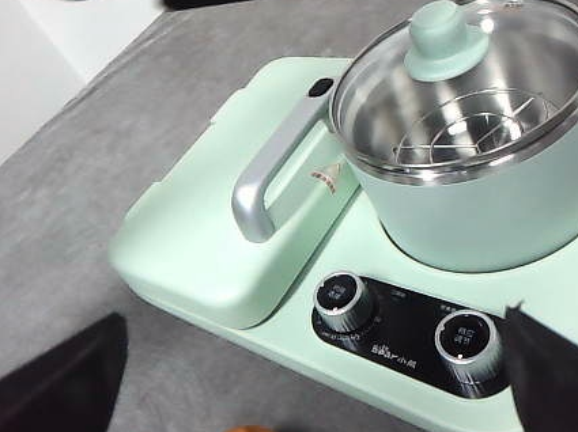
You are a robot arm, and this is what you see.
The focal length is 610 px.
Teleop here, how wide is the lid knob so I can set the jaws? Reply in plain English.
=> For the lid knob, the width is 41 millimeters.
